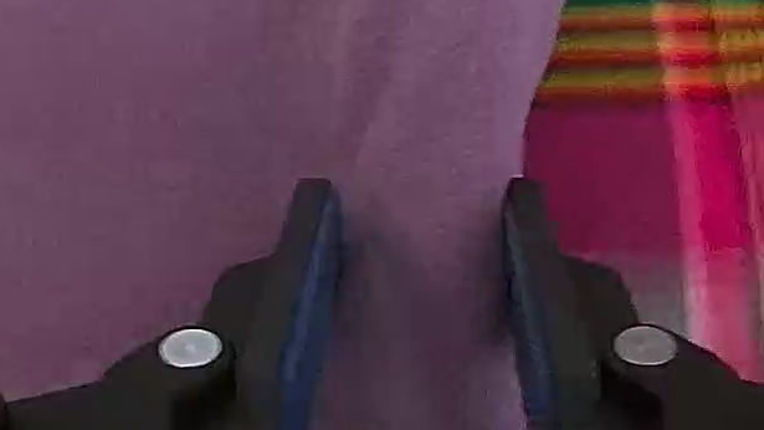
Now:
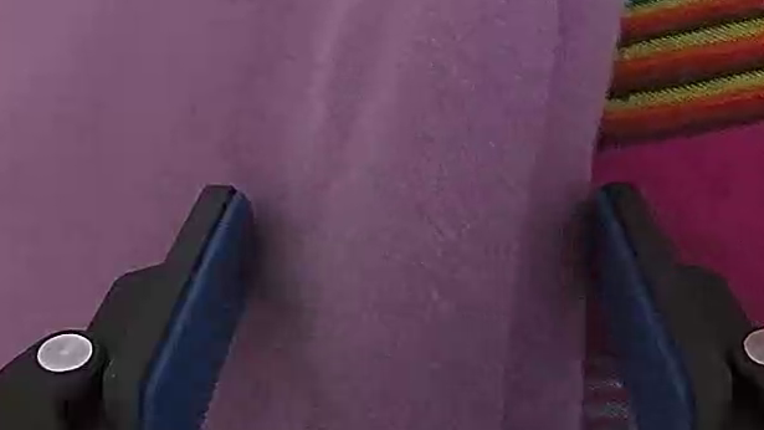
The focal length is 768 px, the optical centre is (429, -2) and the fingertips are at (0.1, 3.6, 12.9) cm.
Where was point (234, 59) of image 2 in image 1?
[235, 18]
